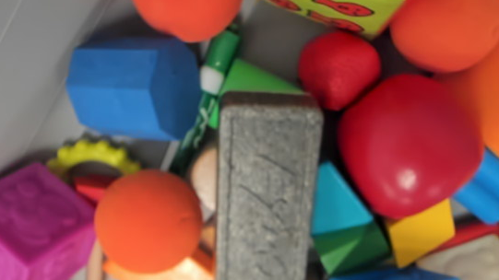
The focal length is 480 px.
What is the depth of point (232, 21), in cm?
28.0
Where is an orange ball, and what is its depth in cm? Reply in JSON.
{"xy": [148, 222], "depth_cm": 24.1}
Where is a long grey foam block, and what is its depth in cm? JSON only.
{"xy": [269, 132], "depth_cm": 22.7}
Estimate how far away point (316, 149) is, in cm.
23.2
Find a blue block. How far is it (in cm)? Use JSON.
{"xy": [132, 87], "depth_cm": 23.0}
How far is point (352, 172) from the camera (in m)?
0.258
